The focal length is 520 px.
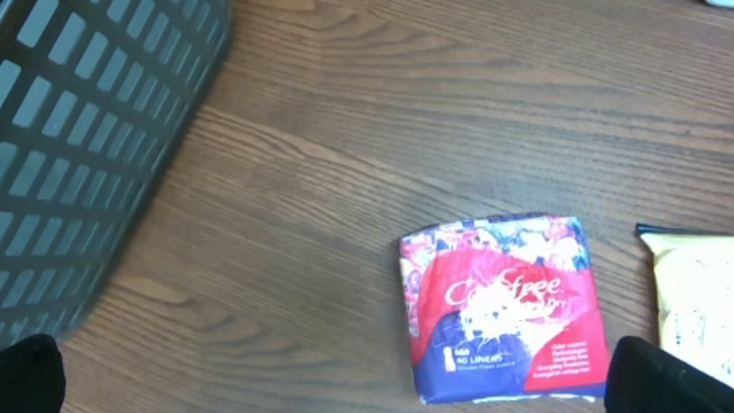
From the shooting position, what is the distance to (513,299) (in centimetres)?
36.6

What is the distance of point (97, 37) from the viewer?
10.53 inches

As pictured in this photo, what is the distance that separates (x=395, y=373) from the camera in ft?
1.393

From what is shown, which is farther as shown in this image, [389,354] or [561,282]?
[389,354]

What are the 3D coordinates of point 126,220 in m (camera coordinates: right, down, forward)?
(-0.195, 0.012, 0.409)

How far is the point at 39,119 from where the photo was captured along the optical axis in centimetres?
25.5

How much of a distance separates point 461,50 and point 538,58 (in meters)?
0.064

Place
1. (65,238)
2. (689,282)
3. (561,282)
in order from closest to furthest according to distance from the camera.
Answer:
(65,238), (561,282), (689,282)

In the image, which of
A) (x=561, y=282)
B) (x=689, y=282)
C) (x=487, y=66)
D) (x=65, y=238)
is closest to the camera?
(x=65, y=238)

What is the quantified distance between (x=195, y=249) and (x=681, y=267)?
38.7cm

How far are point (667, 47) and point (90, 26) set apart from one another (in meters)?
0.431

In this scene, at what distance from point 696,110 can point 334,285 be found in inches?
12.67

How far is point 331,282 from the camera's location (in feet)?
1.432

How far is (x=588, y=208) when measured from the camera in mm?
428

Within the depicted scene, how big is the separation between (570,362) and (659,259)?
0.120 m

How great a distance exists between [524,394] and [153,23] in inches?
13.58

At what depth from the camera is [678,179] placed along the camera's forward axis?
0.426 metres

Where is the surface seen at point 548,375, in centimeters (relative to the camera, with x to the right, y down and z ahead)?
(12.1, 11.3, 36.5)

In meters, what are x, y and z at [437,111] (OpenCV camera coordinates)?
(0.059, -0.081, 0.446)

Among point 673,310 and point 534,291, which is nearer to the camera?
point 534,291

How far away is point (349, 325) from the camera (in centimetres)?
43.2

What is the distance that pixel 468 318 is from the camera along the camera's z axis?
1.195 feet

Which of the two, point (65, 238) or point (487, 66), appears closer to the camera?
point (65, 238)
